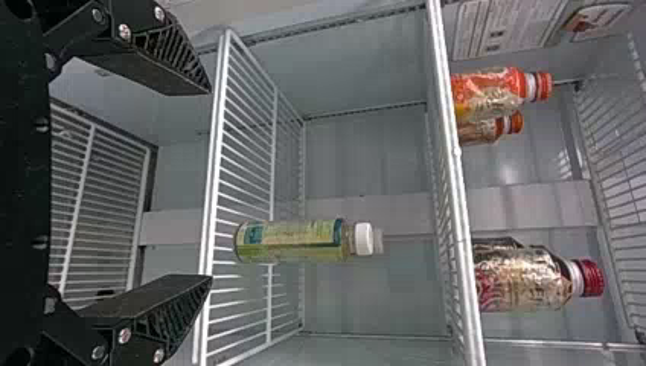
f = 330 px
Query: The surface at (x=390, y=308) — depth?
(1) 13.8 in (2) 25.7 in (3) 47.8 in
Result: 2
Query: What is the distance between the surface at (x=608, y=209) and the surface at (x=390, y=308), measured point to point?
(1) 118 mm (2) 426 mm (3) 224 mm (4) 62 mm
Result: 2
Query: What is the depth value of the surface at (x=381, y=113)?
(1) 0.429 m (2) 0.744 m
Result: 2
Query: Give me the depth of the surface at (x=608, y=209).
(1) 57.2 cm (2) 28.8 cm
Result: 1
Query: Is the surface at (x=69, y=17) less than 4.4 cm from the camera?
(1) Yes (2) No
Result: 2
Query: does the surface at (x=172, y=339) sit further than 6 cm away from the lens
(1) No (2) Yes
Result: 2
